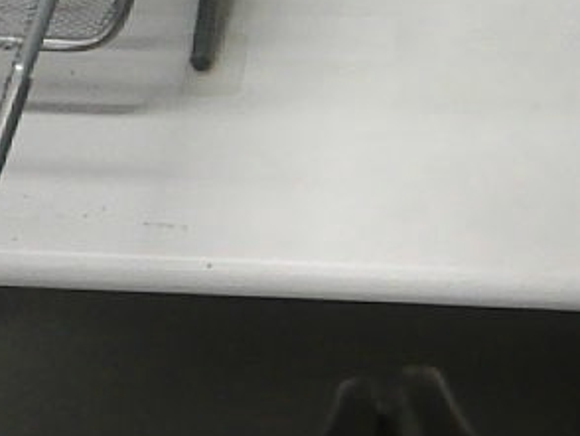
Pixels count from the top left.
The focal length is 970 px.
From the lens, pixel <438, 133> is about 17.8 in away.
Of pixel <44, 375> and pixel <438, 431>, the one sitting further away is pixel <44, 375>.
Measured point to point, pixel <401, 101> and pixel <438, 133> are 1.0 in apart.
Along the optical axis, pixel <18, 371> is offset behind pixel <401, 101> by 31.1 in.
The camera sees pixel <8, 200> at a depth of 18.1 in.
